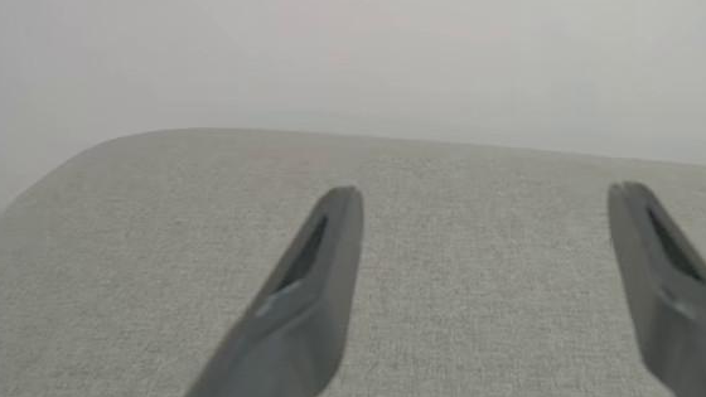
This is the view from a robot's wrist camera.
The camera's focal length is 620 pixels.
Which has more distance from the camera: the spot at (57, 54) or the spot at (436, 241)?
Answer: The farther one is the spot at (57, 54).
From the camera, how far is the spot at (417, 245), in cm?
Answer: Maybe 35.9 cm.
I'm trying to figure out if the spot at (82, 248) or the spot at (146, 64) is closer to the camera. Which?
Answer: Looks like the spot at (82, 248).
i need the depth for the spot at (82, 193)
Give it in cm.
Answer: Close to 43.4 cm.
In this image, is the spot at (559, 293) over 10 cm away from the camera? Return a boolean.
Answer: True
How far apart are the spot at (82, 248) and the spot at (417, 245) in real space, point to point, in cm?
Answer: Just about 18.5 cm.
